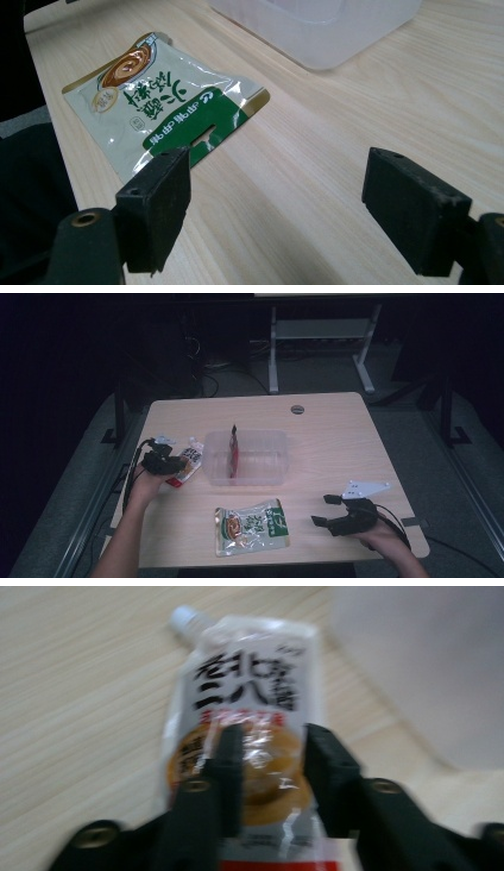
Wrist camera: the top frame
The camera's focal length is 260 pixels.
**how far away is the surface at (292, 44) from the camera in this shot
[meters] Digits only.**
0.219

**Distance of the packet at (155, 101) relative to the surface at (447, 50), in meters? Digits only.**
0.250

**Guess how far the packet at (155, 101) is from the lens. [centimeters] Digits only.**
22.3

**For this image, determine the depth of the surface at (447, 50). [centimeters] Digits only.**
21.4

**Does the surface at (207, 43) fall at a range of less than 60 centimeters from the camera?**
Yes.

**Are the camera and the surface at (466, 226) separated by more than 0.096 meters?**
No.

